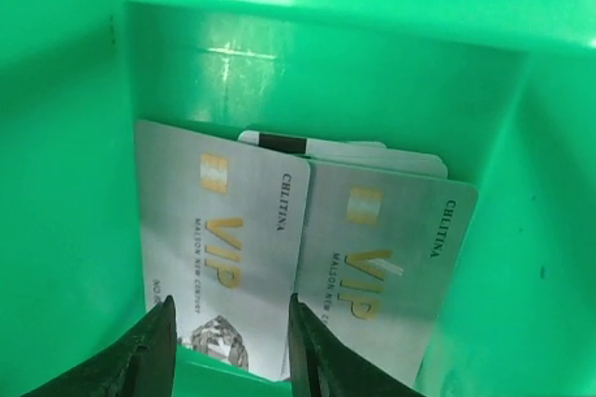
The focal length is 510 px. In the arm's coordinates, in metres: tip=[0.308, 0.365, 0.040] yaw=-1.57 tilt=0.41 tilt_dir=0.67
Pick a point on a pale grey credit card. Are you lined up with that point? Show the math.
Pale grey credit card: at (220, 202)
Going straight down, the gripper lands at: (244, 283)
Error right in the picture: about -0.007 m
Error up in the picture: about 0.027 m
Picture right, in the arm's axes = (cos(yaw), sin(yaw)) = (cos(-1.57), sin(-1.57)) = (0.001, -1.000)
Picture up, in the arm's axes = (-sin(yaw), cos(yaw)) = (1.000, 0.001)
Move = error right * picture right + error up * picture up = -0.007 * (0.001, -1.000) + 0.027 * (1.000, 0.001) = (0.027, 0.007) m
Target = tip + move = (0.308, 0.365) + (0.027, 0.007) = (0.335, 0.372) m
Distance to move = sqrt(0.027^2 + 0.007^2) = 0.028 m
Lined up (within 0.02 m)? 0.028 >= 0.02, so no
